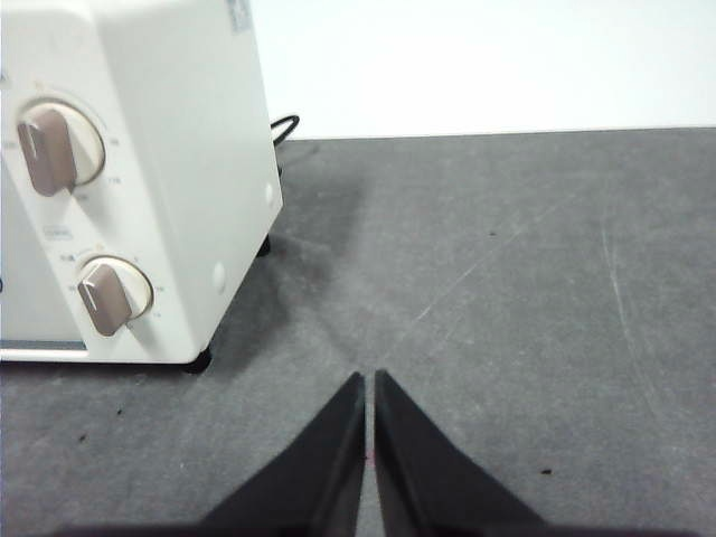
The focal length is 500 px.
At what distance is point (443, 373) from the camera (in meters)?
0.305

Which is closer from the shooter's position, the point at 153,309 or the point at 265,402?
the point at 153,309

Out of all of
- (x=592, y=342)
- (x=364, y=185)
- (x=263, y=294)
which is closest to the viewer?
(x=592, y=342)

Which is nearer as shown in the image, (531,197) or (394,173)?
(531,197)

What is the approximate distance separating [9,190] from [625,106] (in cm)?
67.3

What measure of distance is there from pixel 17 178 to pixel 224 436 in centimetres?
16.0

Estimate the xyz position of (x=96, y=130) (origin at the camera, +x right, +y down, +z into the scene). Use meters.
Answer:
(-0.114, -0.058, 0.214)

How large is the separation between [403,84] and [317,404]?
49.7 centimetres

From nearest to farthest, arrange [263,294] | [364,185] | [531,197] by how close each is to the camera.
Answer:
[263,294] → [531,197] → [364,185]

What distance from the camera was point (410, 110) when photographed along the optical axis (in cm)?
67.9

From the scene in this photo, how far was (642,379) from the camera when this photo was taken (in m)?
0.291

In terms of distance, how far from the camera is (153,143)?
23.1 centimetres

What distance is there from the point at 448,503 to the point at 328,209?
17.73 inches

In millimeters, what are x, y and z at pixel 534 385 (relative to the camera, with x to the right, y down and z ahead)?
(97, 69, 293)

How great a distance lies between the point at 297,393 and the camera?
29.6 cm

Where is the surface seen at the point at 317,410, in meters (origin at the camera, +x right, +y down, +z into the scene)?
(-0.028, 0.081, 0.285)

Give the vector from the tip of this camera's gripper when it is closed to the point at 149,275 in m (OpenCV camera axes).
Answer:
(-0.109, -0.025, 0.128)

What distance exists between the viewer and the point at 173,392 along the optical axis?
0.987 ft

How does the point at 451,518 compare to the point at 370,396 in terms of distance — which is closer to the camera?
the point at 451,518

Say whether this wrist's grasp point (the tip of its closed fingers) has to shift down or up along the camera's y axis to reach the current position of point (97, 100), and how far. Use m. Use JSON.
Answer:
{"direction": "up", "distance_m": 0.098}

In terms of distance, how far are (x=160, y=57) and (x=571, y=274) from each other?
0.312 meters

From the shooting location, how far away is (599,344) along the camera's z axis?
32.0 centimetres

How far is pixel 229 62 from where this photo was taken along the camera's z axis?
32.3 cm

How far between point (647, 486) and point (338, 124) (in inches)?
22.65

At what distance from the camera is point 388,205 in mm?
512

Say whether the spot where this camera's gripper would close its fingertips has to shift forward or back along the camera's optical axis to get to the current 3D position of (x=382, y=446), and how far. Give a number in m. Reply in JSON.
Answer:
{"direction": "back", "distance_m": 0.020}

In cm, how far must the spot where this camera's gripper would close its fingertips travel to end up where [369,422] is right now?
15.8
